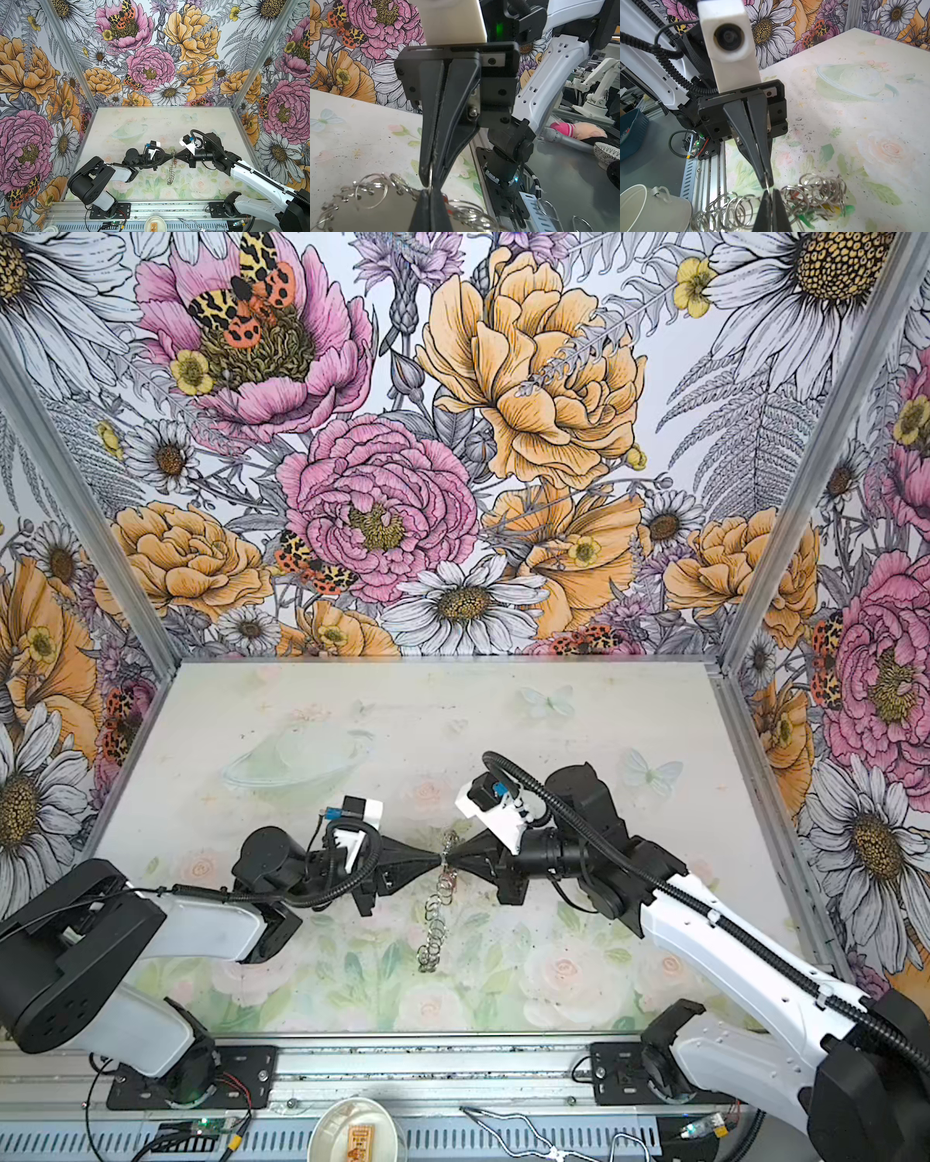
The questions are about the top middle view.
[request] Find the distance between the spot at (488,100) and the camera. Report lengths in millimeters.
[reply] About 164 mm.
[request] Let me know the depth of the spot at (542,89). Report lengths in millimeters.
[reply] About 414 mm.
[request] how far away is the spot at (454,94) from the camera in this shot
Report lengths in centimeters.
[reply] About 12.2 cm.
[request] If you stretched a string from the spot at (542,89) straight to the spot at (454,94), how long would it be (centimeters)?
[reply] About 33.7 cm.
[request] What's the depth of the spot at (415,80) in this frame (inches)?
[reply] About 6.1 in.
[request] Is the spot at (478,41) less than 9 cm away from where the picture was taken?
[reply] No.
